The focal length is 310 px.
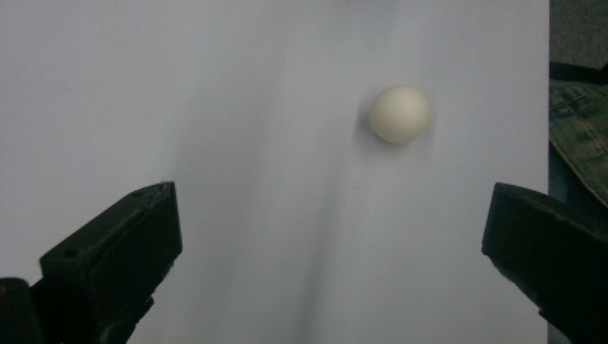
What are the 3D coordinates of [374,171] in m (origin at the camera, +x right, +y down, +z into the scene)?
(0.052, -0.001, 0.231)

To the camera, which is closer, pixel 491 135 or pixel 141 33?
pixel 491 135

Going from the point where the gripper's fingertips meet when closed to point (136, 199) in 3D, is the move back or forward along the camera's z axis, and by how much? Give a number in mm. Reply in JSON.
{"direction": "back", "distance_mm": 39}

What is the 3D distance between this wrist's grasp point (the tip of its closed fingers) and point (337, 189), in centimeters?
11.8

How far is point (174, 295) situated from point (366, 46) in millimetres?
245

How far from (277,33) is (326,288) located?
0.213m

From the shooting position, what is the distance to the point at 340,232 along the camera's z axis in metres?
0.223

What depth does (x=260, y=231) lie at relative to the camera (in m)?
0.229

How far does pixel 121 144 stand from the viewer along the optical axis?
0.261m

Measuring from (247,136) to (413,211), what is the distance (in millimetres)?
138

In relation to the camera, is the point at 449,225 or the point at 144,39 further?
the point at 144,39

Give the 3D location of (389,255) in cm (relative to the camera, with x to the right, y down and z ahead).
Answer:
(5.9, 5.8, 21.6)

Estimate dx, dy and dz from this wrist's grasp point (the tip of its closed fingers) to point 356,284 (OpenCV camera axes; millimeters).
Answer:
(26, 70, 100)

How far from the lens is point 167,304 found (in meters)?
0.223

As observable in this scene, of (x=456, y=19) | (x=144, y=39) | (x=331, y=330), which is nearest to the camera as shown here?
(x=331, y=330)

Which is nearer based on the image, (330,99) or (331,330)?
(331,330)

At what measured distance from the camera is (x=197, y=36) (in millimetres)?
280

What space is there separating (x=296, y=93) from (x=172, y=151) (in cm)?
11.1

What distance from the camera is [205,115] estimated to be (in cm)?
25.9

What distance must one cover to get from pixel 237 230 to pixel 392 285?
0.117 metres

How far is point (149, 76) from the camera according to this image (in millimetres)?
275

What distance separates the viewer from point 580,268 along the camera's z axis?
6.4 centimetres

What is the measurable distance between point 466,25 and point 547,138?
10.9 cm

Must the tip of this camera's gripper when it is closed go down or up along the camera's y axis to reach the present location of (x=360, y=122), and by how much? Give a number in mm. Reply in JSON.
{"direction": "up", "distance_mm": 46}

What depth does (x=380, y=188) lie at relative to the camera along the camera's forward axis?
0.227 metres

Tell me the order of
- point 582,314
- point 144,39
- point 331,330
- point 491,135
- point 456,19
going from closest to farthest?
point 582,314, point 331,330, point 491,135, point 456,19, point 144,39

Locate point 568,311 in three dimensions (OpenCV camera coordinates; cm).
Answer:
(5.7, 3.0, 6.7)
